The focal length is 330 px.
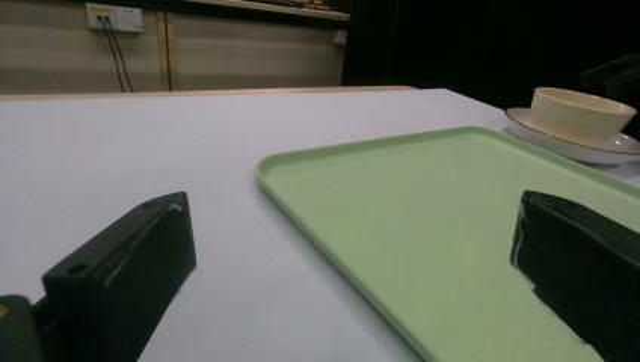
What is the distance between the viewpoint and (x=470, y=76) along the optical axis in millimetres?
1024

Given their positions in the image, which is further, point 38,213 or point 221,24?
point 221,24

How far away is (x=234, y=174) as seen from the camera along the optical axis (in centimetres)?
28.6

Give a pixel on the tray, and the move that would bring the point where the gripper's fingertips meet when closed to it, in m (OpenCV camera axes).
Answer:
[421,210], offset (0.075, 0.017, 0.158)

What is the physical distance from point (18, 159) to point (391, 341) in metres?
0.306

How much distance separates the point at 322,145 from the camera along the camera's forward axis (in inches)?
14.48

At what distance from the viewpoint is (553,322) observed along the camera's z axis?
188mm

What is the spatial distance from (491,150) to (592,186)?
11.3cm

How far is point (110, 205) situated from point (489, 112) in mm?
626

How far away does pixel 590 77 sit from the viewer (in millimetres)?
492

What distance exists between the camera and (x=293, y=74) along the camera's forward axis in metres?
1.805

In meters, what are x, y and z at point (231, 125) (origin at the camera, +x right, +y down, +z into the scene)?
(-0.102, -0.064, 0.378)

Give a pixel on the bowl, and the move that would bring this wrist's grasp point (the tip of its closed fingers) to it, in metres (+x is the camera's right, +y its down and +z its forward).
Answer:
(580, 113), offset (0.329, -0.095, 0.309)

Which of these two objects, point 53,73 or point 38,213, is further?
point 53,73

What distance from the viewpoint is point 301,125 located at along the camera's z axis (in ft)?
1.348

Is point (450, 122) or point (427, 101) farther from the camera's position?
point (427, 101)

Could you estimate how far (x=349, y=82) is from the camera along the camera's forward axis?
147.8 centimetres

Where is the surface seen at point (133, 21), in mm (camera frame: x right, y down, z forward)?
(-731, -625, 1272)

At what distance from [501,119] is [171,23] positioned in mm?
1346
